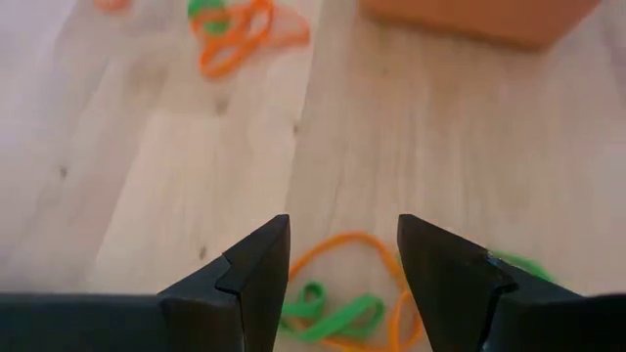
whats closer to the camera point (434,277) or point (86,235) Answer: point (434,277)
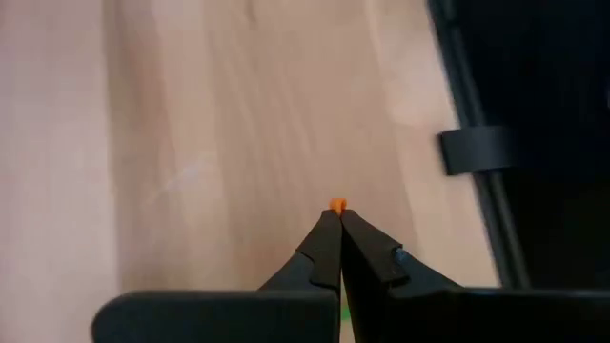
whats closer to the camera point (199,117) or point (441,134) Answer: point (199,117)
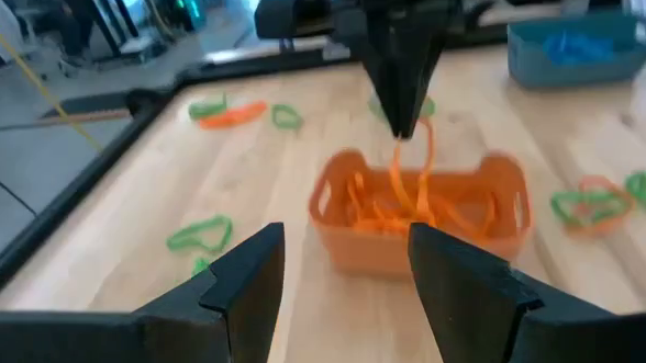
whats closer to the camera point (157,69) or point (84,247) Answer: point (84,247)
